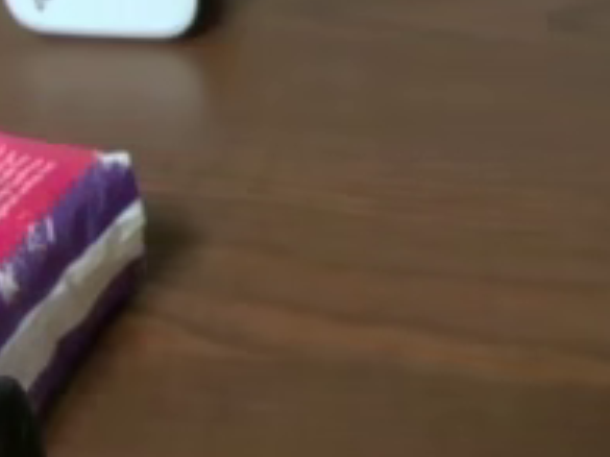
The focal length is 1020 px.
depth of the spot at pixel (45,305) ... 30.8cm.
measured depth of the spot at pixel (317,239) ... 38.1cm.
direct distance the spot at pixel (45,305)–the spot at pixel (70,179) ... 3.8cm.
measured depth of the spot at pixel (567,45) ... 48.4cm.
